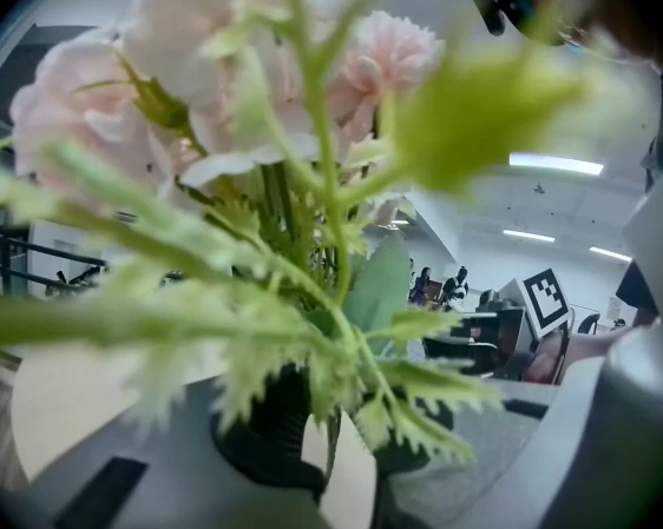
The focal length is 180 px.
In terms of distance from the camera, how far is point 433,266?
4652 millimetres

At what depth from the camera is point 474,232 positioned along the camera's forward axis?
4241mm

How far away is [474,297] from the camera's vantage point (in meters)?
3.94

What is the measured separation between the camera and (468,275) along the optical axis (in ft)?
13.64

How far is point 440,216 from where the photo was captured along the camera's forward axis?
3.04m

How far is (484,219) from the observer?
371.1cm

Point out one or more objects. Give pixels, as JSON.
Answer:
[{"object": "stems", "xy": [332, 425]}, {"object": "blooms", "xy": [363, 64]}]

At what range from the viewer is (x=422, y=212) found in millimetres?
2427

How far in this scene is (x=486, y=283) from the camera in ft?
12.53
